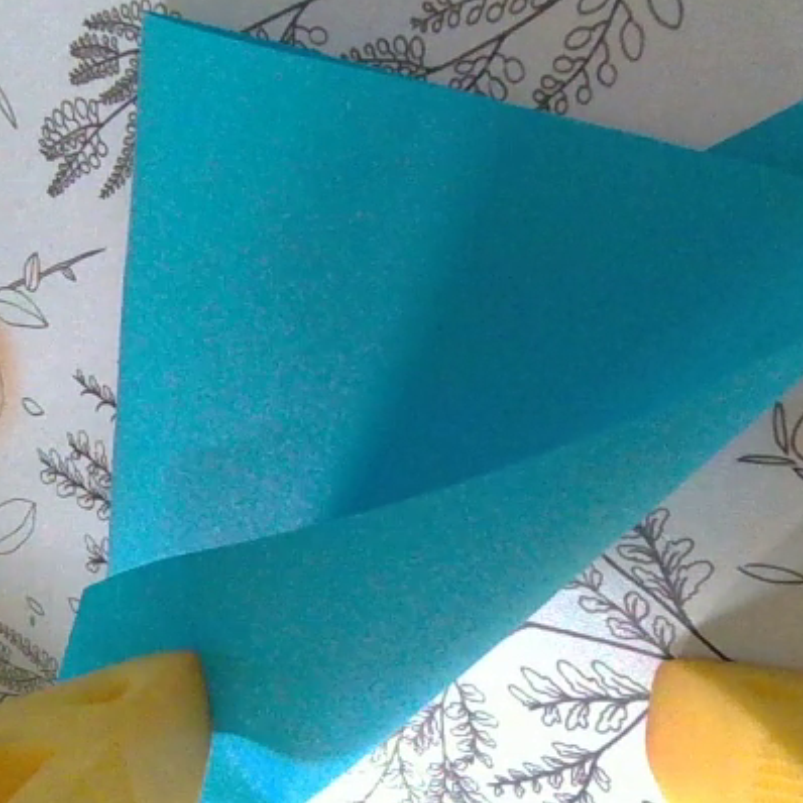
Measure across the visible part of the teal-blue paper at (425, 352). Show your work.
Actual span ≈ 8.2 cm
Opposite edges: (145, 28), (598, 552)
Apparent span = √((598 - 145)² + (552 - 28)²) = 693 px
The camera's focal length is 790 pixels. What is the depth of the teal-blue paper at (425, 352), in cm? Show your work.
Depth = focal length · actual span / apparent span = 790 · 8.2 / 693 = 9.3 cm
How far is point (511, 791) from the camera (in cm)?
10.5
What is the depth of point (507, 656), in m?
0.099
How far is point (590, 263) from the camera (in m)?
0.077
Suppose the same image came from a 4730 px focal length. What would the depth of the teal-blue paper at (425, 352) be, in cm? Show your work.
Depth = focal length · actual span / apparent span = 4730 · 8.2 / 693 = 56.0 cm
